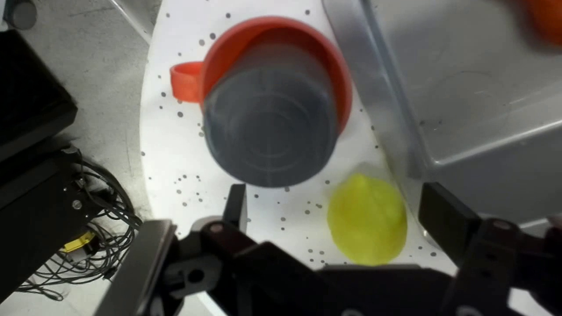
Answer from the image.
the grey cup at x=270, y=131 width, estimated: 40 mm
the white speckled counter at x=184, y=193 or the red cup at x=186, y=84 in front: the red cup
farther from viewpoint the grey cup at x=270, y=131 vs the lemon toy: the lemon toy
